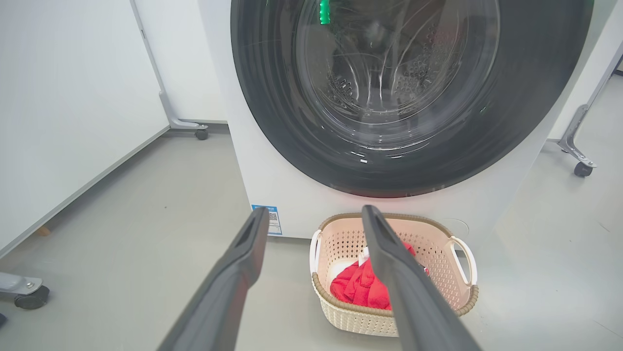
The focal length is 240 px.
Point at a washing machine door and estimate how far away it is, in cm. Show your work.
Position in the image: (525, 97)
Edge pixels: (245, 98), (557, 98)
Size in the image = 557 − 245 = 312 px
True size ≈ 42.1 cm
Distance = focal length × true size ÷ size in the image = 240 × 42.1 ÷ 312 = 32.4 cm
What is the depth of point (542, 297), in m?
0.466
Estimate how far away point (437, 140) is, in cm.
36.8
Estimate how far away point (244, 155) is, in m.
0.471
